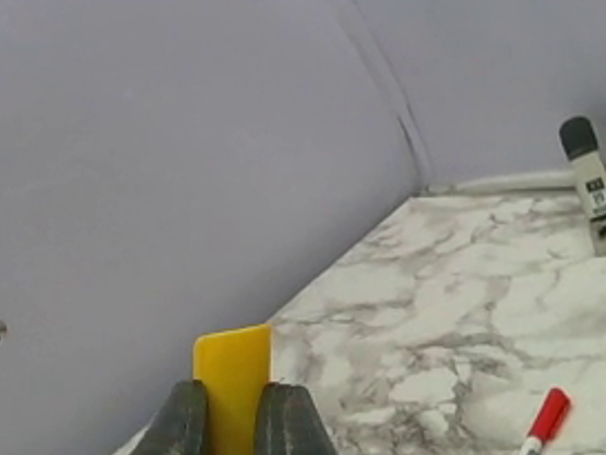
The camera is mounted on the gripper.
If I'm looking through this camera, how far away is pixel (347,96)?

Roughly 940 mm

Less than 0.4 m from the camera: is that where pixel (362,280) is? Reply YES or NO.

NO

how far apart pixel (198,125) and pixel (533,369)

Roughly 414 mm

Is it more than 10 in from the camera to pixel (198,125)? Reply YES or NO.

YES

